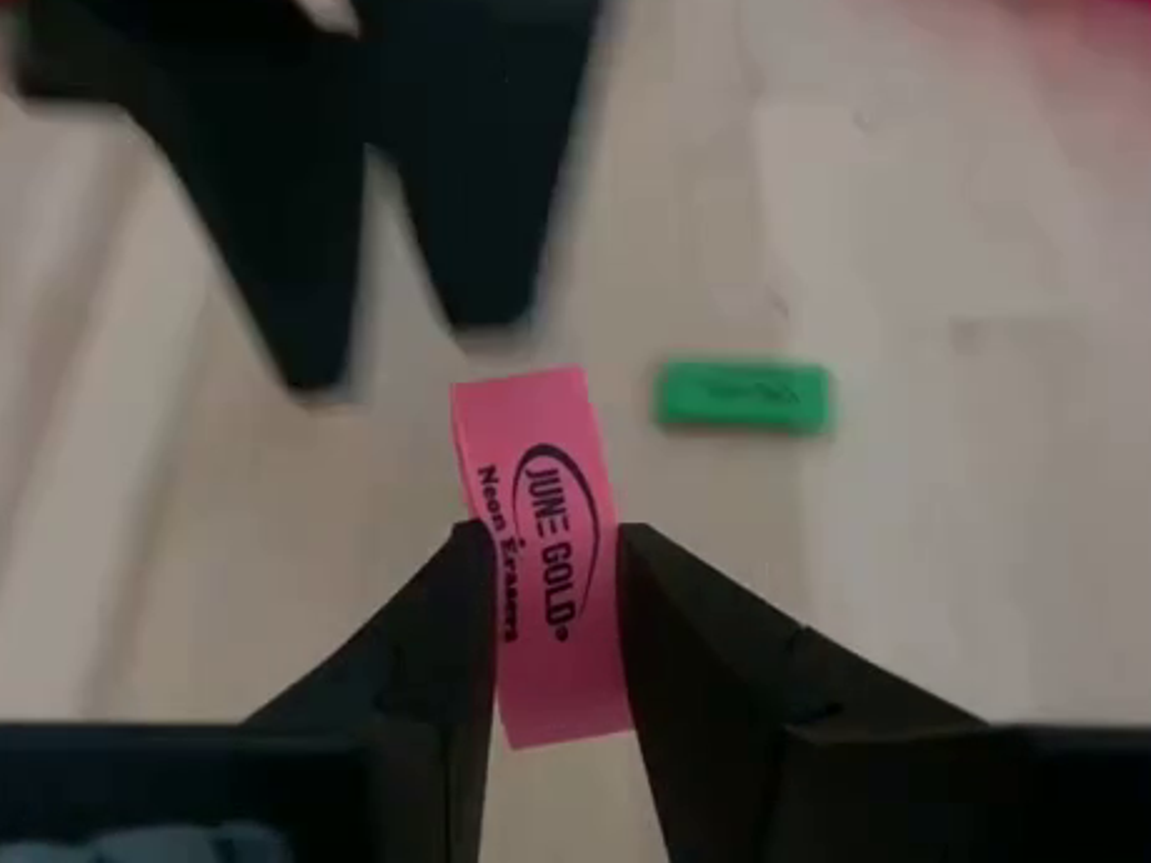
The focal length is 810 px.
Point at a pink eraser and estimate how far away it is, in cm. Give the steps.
Position in the image: (534, 519)
Endpoints: (518, 376), (579, 739)
Span in the image = sqrt((579 - 518)**2 + (739 - 376)**2) = 368 px
True span ~ 4.8 cm
Depth = focal length * true span / span in the image = 810 * 4.8 / 368 = 10.6 cm
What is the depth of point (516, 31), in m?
0.084
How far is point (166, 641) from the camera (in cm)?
22.6
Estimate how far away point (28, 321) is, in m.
0.294
